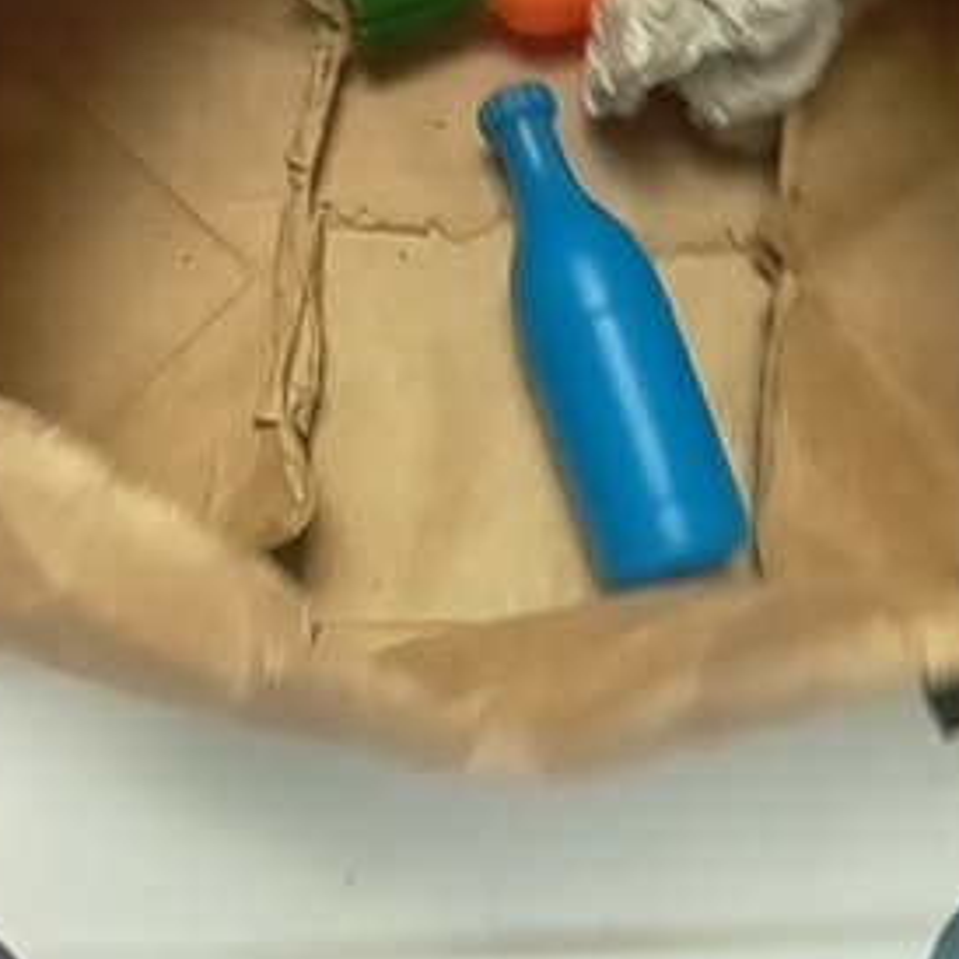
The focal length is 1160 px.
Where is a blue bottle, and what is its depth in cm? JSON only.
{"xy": [617, 386], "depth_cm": 23.9}
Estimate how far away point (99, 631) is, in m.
0.135
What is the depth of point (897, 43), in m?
0.258
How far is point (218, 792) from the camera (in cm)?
25.6
